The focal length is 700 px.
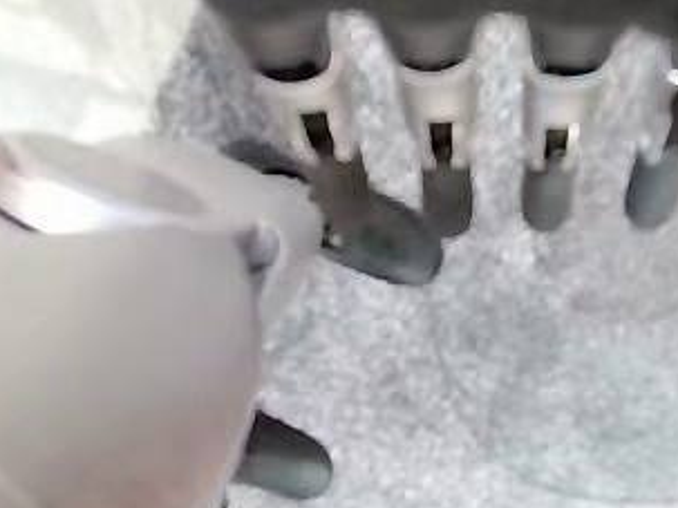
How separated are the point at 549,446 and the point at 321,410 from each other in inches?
9.41

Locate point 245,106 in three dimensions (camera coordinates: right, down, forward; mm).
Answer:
(-68, -111, 615)

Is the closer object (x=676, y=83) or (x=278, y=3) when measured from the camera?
(x=676, y=83)

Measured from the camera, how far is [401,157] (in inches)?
24.45

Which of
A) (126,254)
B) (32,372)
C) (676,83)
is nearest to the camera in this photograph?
(676,83)

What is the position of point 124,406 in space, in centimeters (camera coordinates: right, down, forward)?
(-4.1, 3.1, 14.7)

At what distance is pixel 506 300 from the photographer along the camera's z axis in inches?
25.56

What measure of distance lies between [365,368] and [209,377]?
0.48 meters

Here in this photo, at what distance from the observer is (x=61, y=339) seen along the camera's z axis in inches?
6.03

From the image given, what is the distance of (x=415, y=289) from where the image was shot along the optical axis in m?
0.65

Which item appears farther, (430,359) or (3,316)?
(430,359)

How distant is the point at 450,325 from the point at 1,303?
52.7 cm

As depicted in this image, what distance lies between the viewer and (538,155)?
17.2 cm

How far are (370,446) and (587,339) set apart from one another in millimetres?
241

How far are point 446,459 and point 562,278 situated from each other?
0.22 meters

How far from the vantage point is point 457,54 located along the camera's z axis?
0.12 m

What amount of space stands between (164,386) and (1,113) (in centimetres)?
51.8

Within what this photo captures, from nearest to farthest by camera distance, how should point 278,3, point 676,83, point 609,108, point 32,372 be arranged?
point 676,83 → point 278,3 → point 32,372 → point 609,108

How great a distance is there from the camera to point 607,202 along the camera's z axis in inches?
24.78

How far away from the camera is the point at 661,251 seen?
641mm

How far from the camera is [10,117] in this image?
24.63 inches

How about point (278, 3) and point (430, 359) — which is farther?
point (430, 359)

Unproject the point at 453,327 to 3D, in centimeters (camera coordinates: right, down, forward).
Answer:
(10.5, 6.7, 65.4)
